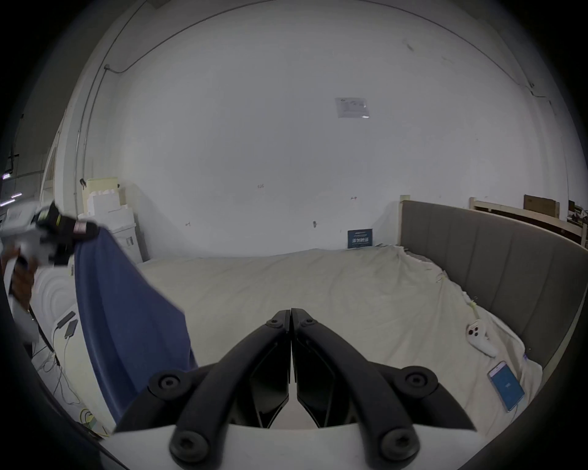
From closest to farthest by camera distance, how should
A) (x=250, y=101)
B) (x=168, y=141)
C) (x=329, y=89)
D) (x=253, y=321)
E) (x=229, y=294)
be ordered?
(x=253, y=321), (x=229, y=294), (x=329, y=89), (x=250, y=101), (x=168, y=141)

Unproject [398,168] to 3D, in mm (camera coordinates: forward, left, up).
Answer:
(1007, -720, 464)

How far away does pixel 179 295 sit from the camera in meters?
0.653

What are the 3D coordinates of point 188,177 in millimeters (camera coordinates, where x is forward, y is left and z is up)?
(1134, 812, 446)

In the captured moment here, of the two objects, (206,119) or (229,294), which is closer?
(229,294)

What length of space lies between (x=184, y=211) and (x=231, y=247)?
50.0cm

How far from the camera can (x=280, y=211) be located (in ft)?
3.756

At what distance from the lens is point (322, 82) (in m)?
0.899

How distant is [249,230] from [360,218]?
0.765 metres

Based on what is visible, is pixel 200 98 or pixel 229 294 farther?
pixel 200 98

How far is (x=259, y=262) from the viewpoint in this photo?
101.1 cm

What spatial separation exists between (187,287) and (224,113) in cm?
118.0

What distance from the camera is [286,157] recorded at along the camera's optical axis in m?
1.059

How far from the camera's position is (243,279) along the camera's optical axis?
811 millimetres

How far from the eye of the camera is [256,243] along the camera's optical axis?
1.206 metres

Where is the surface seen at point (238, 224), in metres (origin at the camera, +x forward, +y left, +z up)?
(1.187, 0.397, 0.076)

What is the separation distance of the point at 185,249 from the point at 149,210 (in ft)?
1.796

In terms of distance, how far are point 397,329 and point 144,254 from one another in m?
2.023

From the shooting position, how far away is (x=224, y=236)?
121.7 cm

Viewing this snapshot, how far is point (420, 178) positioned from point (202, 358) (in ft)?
5.018

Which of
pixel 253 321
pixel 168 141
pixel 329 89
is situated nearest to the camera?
pixel 253 321

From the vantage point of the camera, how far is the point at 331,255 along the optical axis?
102.7 cm

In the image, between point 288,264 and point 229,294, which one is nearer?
point 229,294
